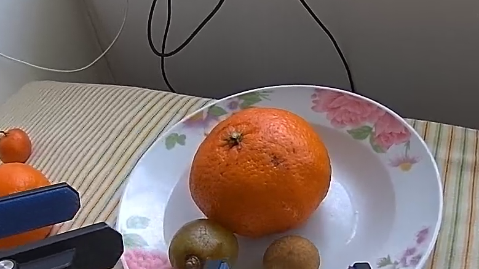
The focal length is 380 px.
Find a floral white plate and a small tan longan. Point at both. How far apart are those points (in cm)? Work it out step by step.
Floral white plate: pixel (410, 180), depth ~ 20.0 cm
Small tan longan: pixel (290, 260), depth ~ 17.5 cm
Offset in the image plane ~ 7.6 cm
Depth offset = 20.0 - 17.5 = 2.5 cm
Straight-line distance = sqrt(offset in the image plane**2 + depth offset**2) = sqrt(7.6**2 + 2.5**2) = 8.0 cm
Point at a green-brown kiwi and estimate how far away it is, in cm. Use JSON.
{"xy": [203, 249], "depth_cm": 16.9}
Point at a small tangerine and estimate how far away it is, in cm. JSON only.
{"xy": [13, 144], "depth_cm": 29.2}
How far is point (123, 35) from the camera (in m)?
0.51
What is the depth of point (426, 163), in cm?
19.8
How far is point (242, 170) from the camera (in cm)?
17.4
